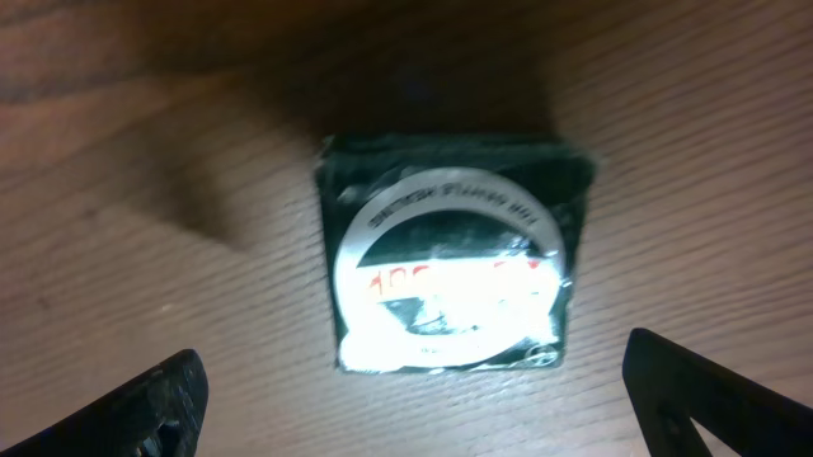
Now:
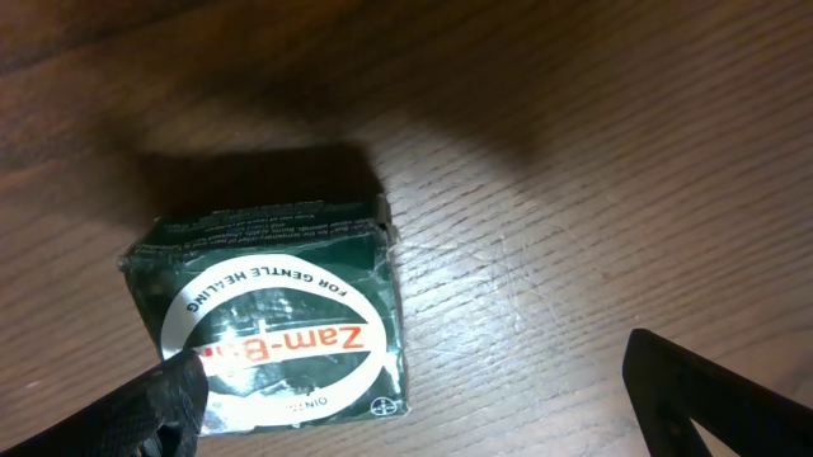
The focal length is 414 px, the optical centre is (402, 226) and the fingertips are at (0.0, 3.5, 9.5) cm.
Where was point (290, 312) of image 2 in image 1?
[467, 239]
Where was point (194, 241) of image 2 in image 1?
[398, 146]
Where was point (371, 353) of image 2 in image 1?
[538, 294]
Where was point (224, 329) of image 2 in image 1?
[399, 250]
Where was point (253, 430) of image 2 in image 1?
[400, 371]
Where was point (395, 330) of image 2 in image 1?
[572, 270]
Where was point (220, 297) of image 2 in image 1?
[404, 214]
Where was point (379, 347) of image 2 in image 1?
[549, 287]
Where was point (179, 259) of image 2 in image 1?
[381, 163]
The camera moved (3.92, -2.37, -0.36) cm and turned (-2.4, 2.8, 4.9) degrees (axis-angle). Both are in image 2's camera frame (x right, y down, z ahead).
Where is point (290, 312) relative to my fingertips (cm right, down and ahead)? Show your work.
In image 1: (467, 239)
Lens distortion: small
With the camera's turn undone = (467, 239) rotated by (2.4, -2.8, -4.9) degrees = (447, 217)
Disparity in x = 447 − 290 = 157 px
Pixels from centre = 447 − 402 = 45 px
Depth = (focal length × move right − pixels from centre × move ahead) / disparity = (414 × 3.92 − 45 × (-0.36)) / 157 = (1622.88 − (-16.2)) / 157 = 1639.08 / 157 = 10.4 cm
Right of the camera = (x − centre x) × depth / focal length = (290 − 402) × 10.4 / 414 = -2.8 cm
Down from the camera = (y − centre y) × depth / focal length = (312 − 226) × 10.4 / 414 = 2.2 cm
Offset = (right, down, depth) − fingertips = (-2.8, 2.2, 10.4) − (0.0, 3.5, 9.5) = (-2.8, -1.3, 0.9) cm
Would the fingertips close on that exact spot? maybe
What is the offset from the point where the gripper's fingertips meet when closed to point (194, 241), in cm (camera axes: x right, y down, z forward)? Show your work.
In image 1: (398, 146)
Lens distortion: small
With the camera's turn undone = (398, 146) rotated by (2.4, -2.8, -4.9) degrees = (370, 129)
Disparity in x = 370 − 194 = 176 px
Pixels from centre = 370 − 402 = -32 px
Depth = (focal length × move right − pixels from centre × move ahead) / disparity = (414 × 3.92 − (-32) × (-0.36)) / 176 = (1622.88 − 11.52) / 176 = 1611.36 / 176 = 9.2 cm
Right of the camera = (x − centre x) × depth / focal length = (194 − 402) × 9.2 / 414 = -4.6 cm
Down from the camera = (y − centre y) × depth / focal length = (241 − 226) × 9.2 / 414 = 0.3 cm
Offset = (right, down, depth) − fingertips = (-4.6, 0.3, 9.2) − (0.0, 3.5, 9.5) = (-4.6, -3.2, -0.3) cm
Would the fingertips close on that exact spot? no
